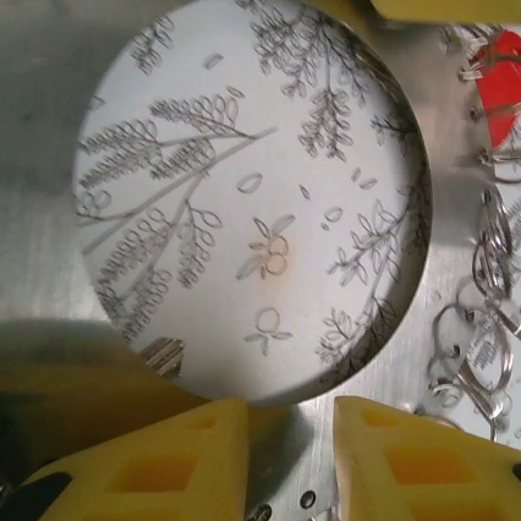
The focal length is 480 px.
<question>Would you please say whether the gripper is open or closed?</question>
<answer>Open</answer>
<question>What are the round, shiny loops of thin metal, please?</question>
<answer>Metal rings</answer>
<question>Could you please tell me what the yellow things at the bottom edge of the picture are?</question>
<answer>Gripper fingers</answer>
<question>How far are you from the point at (x=504, y=77)? Measure from the fingertips. Give it in centimetres. Leave out the unit.</question>
<answer>12.7</answer>
